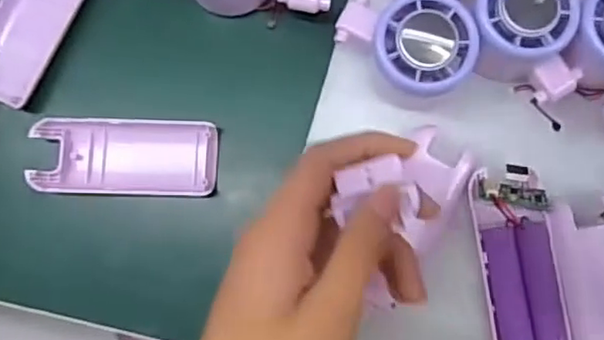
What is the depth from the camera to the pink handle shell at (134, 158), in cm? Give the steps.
Edge pixels: (24, 171), (217, 177)
Physical size parallel to the image plane ≈ 11.4 cm
Size in pixels = √((217 − 24)² + (177 − 171)²) = 193 px
Focal length ≈ 600 px
Distance = focal length × physical size ÷ size in pixels = 600 × 11.4 ÷ 193 = 35.4 cm
